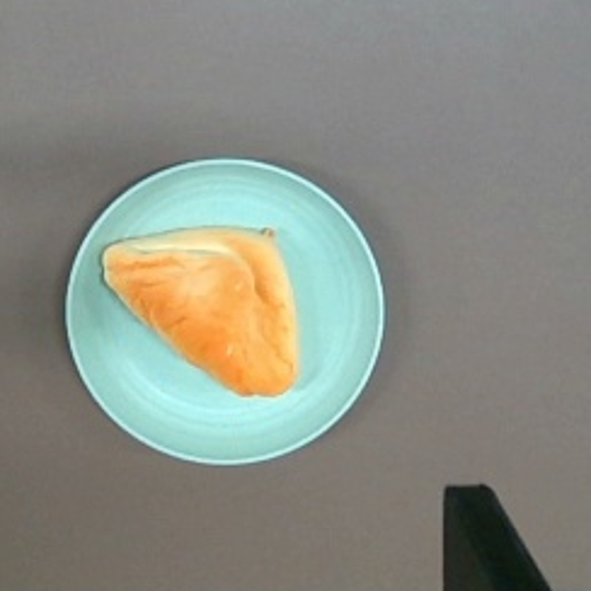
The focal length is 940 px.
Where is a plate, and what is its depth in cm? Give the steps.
Pixel: (163, 400)
Edges: (66, 312), (383, 312)
Apparent size = 383 - 66 = 317 px
Actual size ≈ 20.1 cm
Distance = focal length · actual size / apparent size = 940 · 20.1 / 317 = 59.6 cm
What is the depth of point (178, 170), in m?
0.59
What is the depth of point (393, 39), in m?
0.58
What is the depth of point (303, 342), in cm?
60.2
